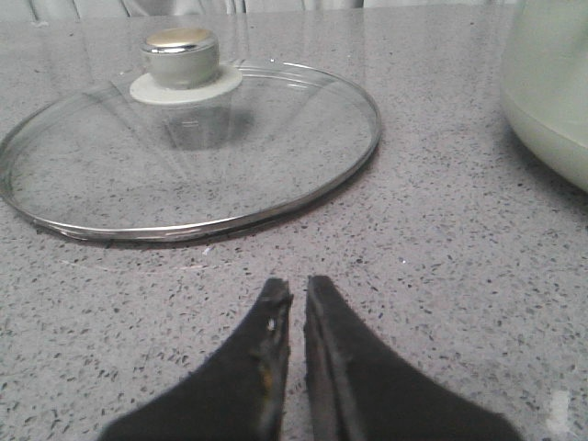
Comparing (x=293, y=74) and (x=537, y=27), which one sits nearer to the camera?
(x=537, y=27)

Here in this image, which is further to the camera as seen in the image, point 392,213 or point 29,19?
point 29,19

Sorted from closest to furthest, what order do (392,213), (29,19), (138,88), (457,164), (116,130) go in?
1. (392,213)
2. (457,164)
3. (138,88)
4. (116,130)
5. (29,19)

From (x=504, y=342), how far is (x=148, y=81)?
0.239 meters

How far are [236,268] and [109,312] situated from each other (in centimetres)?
5.2

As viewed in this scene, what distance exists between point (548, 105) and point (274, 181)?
13.6cm

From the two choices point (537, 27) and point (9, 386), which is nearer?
point (9, 386)

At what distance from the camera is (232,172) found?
0.263 m

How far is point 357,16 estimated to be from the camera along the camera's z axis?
1.811 feet

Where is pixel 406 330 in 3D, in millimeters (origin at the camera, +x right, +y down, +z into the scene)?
(41, 47, 165)

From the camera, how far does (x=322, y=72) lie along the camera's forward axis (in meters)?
0.397

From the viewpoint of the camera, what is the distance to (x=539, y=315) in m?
0.167

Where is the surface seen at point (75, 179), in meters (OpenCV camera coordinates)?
(-0.127, -0.013, 0.265)

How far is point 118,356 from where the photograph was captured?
0.162 metres

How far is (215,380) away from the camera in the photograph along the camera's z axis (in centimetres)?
6.8

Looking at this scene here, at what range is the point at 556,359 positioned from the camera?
152 millimetres

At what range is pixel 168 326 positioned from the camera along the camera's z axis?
0.172 metres

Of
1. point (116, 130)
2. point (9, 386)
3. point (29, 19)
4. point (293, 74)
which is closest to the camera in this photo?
point (9, 386)

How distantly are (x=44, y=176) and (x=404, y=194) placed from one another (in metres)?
0.208

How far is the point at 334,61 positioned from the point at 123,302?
0.312m

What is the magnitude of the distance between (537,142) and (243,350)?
184 mm

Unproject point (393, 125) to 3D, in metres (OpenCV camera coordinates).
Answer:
(0.066, -0.051, 0.302)

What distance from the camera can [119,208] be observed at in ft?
0.783
